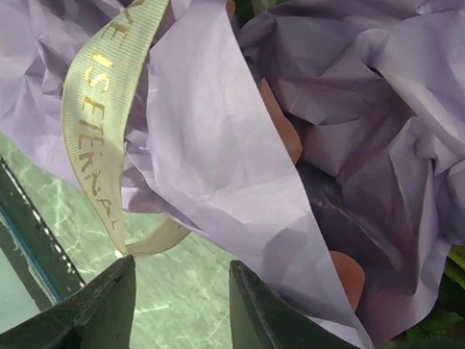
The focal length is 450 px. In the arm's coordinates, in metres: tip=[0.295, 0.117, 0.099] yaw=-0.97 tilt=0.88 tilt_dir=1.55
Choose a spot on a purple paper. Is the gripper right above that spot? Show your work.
Purple paper: at (447, 71)
Where the gripper would land: (323, 197)
Error right in the picture ≈ 0.054 m
Error up in the picture ≈ 0.063 m
Picture right, in the arm's axes = (cos(yaw), sin(yaw)) = (cos(-0.97), sin(-0.97)) = (0.565, -0.825)
Picture up, in the arm's axes = (-sin(yaw), cos(yaw)) = (0.825, 0.565)
Move = error right × picture right + error up × picture up = 0.054 × (0.565, -0.825) + 0.063 × (0.825, 0.565) = (0.082, -0.009) m
Target = tip + move = (0.295, 0.117) + (0.082, -0.009) = (0.377, 0.108) m
Distance to move = √(0.082² + (-0.009)²) = 0.082 m
Lined up (within 0.02 m)? 0.082 ≥ 0.02, so no
